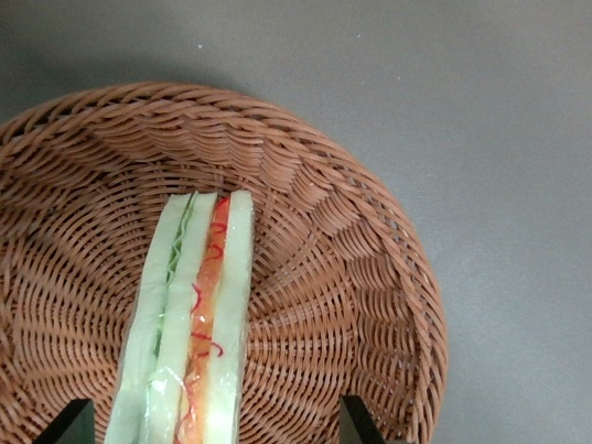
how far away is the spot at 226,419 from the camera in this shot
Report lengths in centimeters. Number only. 16
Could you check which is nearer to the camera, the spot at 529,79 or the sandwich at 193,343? sandwich at 193,343
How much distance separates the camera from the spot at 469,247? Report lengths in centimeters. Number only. 27
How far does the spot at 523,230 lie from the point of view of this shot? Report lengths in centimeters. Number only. 27
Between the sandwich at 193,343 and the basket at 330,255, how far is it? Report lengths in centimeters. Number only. 11
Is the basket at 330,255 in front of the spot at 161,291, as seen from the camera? no
